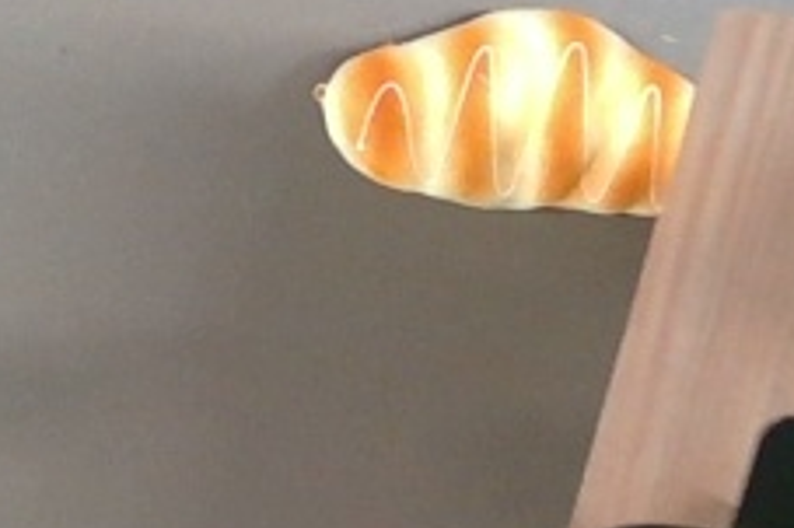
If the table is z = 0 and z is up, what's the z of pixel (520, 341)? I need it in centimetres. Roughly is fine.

0 centimetres.

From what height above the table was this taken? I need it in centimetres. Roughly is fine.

44 centimetres.

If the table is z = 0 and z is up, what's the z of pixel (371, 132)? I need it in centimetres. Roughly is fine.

3 centimetres.

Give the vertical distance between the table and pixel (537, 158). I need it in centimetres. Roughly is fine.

4 centimetres.

